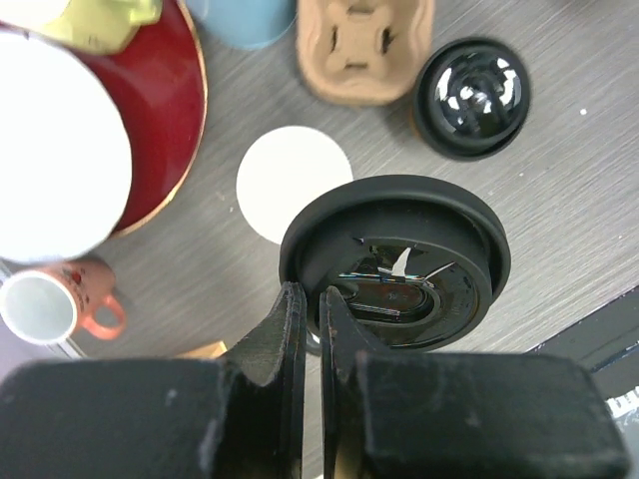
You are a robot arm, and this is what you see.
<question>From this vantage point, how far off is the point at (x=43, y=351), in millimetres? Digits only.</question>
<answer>450</answer>
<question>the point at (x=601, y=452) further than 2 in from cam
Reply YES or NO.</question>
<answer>NO</answer>
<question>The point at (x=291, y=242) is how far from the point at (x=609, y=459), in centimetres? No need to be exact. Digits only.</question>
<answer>12</answer>
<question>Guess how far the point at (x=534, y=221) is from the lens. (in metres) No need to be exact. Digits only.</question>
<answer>0.40</answer>
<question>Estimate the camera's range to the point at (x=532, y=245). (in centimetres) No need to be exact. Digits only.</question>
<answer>41</answer>
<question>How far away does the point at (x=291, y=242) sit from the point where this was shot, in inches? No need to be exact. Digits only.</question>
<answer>6</answer>
